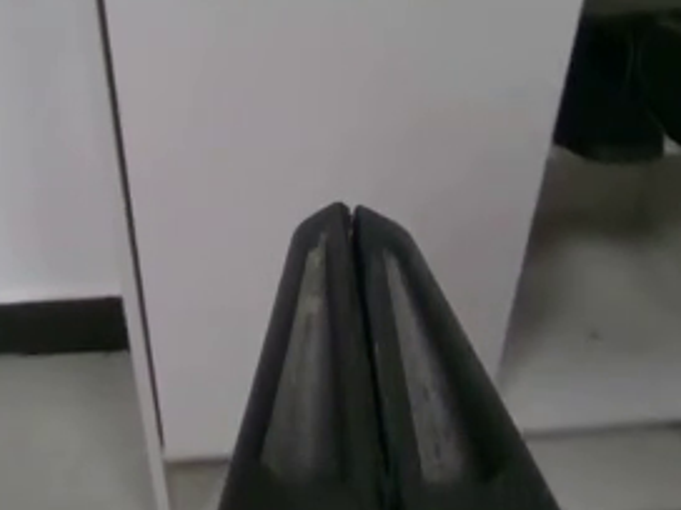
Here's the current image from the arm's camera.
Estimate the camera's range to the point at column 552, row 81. 43.0 cm
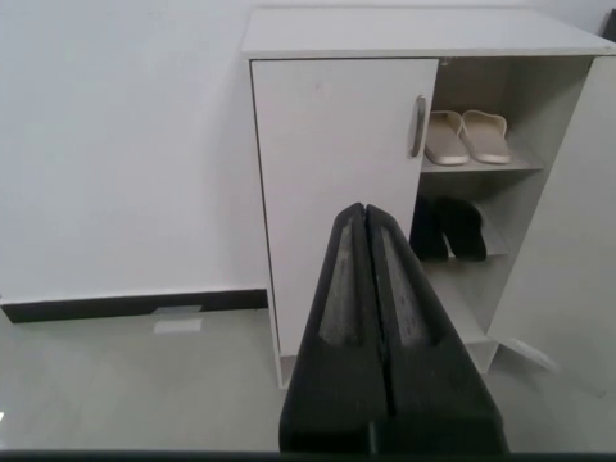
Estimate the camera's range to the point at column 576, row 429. 82.6 cm
